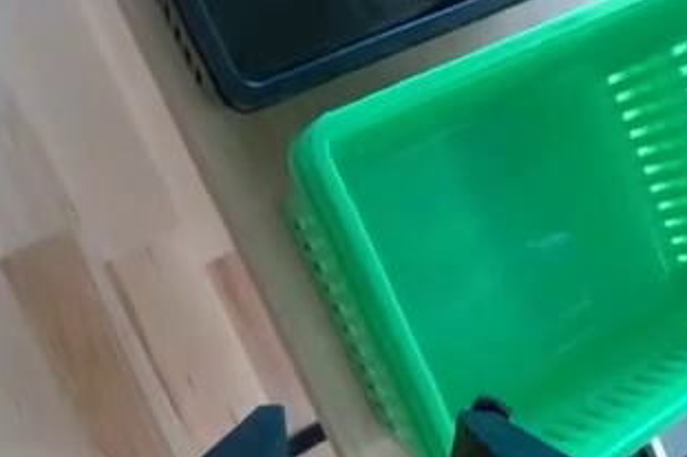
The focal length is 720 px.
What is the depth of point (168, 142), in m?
0.373
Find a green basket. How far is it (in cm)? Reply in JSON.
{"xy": [566, 228], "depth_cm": 25.2}
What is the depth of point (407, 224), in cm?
23.0
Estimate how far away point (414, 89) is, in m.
0.179
